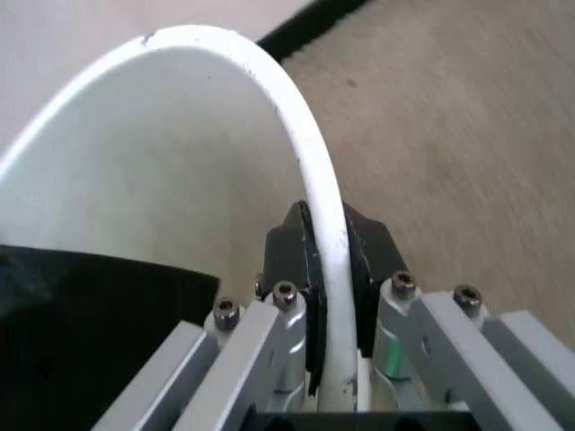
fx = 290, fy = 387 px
the depth at the spot at (134, 126) (cm)? Just the number.
19.4

how far away is the spot at (468, 71) from the camera in this shot
(Unit: cm) Just the number.
41.4

Give me the direct distance from the spot at (468, 71) to the spot at (134, 126). (Unit: cm) Just the number.
44.0

how far away is the spot at (75, 113) from the spot at (368, 136)
(Unit: cm) Just the number.
36.0

